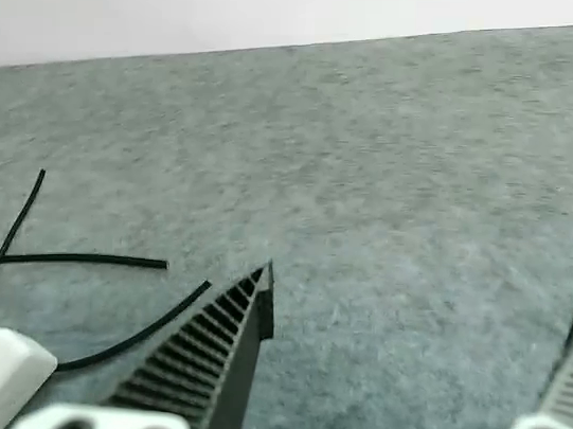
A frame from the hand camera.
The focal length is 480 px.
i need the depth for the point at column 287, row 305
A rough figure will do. Depth: 24 cm.
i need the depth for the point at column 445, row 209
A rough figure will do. Depth: 28 cm.
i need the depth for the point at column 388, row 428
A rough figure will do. Depth: 20 cm.
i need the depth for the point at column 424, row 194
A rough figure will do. Depth: 29 cm.
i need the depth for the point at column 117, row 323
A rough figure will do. Depth: 25 cm.
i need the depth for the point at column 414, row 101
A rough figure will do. Depth: 36 cm.
